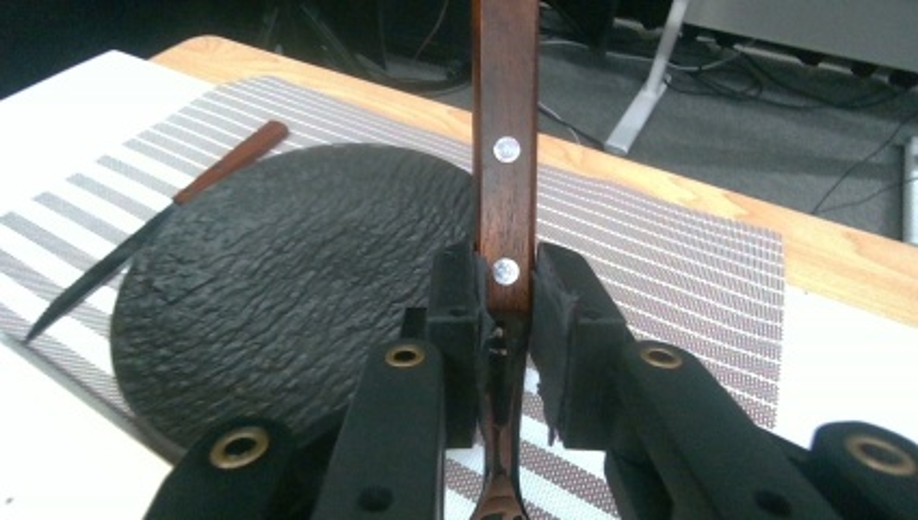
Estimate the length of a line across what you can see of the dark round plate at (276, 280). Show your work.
Real span ~ 20.0 cm
Edges: (158, 434), (383, 148)
Apparent span = sqrt((383 - 158)**2 + (434 - 148)**2) = 364 px
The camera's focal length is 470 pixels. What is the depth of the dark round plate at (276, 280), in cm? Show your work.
Distance from the camera = focal length * real span / apparent span = 470 * 20.0 / 364 = 25.8 cm
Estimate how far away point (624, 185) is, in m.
0.349
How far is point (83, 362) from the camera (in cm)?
23.2
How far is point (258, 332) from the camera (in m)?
0.235
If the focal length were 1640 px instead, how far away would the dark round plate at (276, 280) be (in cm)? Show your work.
Distance from the camera = focal length * real span / apparent span = 1640 * 20.0 / 364 = 90.1 cm
